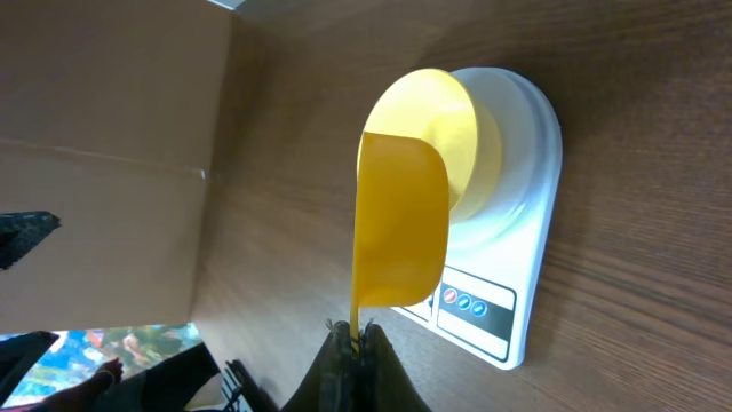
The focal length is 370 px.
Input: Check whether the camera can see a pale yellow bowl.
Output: Yes
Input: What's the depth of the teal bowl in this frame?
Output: Teal bowl not visible
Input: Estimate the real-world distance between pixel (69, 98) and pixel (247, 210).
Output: 46.9 centimeters
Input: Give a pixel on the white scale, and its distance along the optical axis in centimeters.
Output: (520, 229), 25.8 centimeters
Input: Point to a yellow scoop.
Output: (398, 223)
